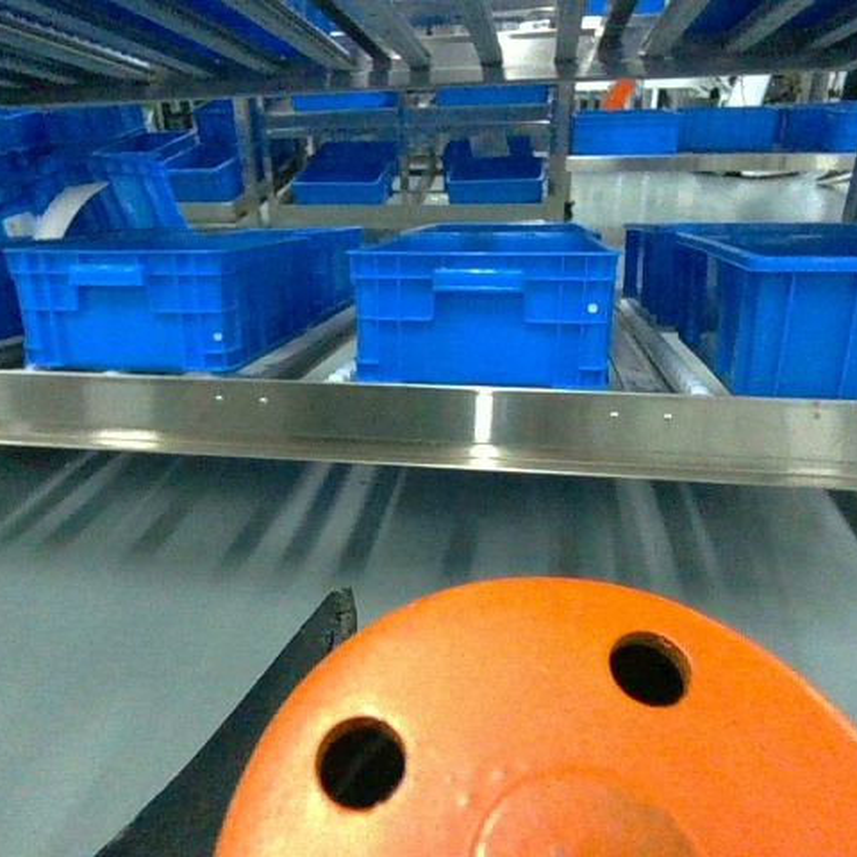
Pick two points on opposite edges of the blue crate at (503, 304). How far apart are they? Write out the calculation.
Physical span: about 29.1 cm
Edge pixels: (358, 299), (611, 309)
Span in the image = sqrt((611 - 358)^2 + (309 - 299)^2) = 253 px
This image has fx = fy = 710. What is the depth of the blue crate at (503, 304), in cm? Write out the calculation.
Depth = focal length * physical span / span in the image = 710 * 29.1 / 253 = 81.7 cm
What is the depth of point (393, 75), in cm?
149.1
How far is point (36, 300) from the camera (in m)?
0.956
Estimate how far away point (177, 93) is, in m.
1.562
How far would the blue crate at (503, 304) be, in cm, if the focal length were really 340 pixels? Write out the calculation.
Depth = focal length * physical span / span in the image = 340 * 29.1 / 253 = 39.1 cm
